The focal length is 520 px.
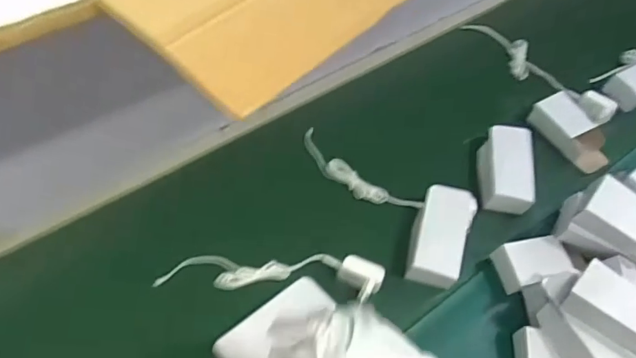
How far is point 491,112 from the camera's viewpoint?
3.046ft

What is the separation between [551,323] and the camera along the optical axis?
0.64 m

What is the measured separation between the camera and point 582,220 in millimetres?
680

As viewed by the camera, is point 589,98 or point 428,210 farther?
point 589,98

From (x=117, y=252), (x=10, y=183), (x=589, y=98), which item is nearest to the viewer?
(x=10, y=183)

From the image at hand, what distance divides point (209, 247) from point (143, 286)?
0.11 meters

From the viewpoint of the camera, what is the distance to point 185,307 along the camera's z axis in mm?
778

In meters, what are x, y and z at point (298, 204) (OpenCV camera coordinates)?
(-0.031, 0.042, 0.826)

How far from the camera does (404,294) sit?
0.73 metres

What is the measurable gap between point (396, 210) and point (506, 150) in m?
0.21

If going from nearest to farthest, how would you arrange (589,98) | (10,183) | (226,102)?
(226,102), (10,183), (589,98)

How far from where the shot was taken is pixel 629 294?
633mm

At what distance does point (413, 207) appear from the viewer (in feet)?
2.57

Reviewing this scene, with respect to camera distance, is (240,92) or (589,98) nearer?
(240,92)

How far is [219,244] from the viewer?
813 millimetres

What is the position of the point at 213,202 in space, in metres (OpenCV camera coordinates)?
(-0.166, 0.039, 0.825)

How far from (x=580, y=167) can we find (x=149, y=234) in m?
0.73

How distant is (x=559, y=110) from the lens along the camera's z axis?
0.89 meters

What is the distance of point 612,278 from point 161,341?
0.64m

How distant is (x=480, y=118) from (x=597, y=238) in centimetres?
32.3

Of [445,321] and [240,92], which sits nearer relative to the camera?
[240,92]

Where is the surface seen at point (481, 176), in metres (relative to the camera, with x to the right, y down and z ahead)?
(0.269, -0.003, 0.838)

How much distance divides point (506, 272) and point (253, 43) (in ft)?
1.78
